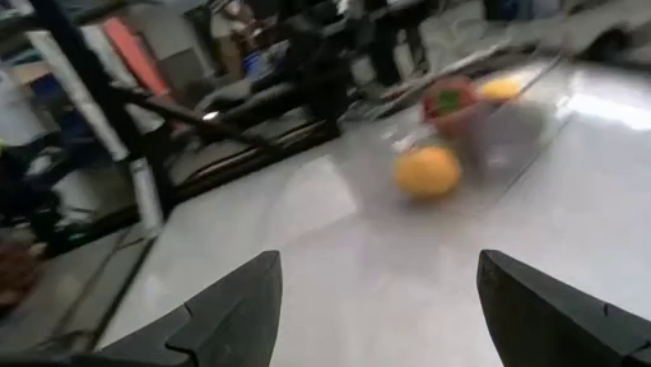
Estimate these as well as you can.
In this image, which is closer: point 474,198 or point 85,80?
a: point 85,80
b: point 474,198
b: point 474,198
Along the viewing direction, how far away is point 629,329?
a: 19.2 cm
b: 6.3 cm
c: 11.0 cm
b: 6.3 cm
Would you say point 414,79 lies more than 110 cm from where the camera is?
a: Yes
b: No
b: No
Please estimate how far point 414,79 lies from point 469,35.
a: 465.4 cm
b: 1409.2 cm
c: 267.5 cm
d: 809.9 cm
a: 465.4 cm
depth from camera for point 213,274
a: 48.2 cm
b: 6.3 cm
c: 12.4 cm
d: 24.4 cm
a: 48.2 cm
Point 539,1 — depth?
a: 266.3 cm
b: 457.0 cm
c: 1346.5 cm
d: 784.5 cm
b: 457.0 cm
